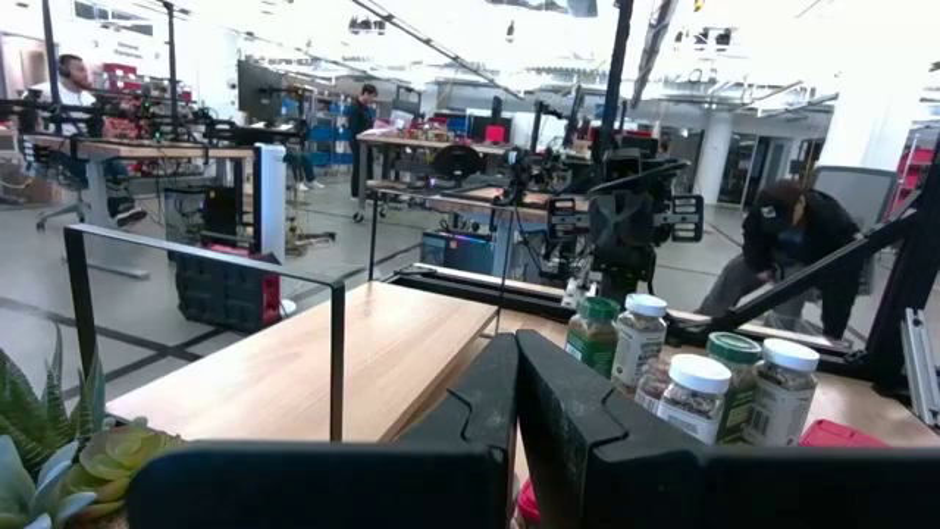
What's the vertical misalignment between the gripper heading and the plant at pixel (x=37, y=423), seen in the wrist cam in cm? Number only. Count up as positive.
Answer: -9.3
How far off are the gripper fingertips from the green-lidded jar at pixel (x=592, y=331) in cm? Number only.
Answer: 42.4
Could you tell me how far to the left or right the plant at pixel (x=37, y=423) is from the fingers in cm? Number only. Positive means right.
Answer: -22.1
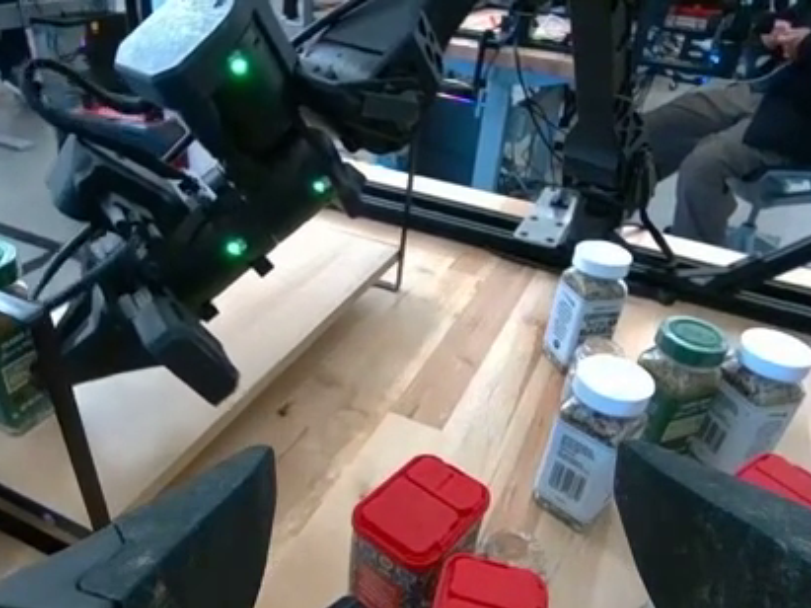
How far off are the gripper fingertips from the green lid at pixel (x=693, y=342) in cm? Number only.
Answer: 36.9
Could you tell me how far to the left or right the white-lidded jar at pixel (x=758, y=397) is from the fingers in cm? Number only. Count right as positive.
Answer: +24.1
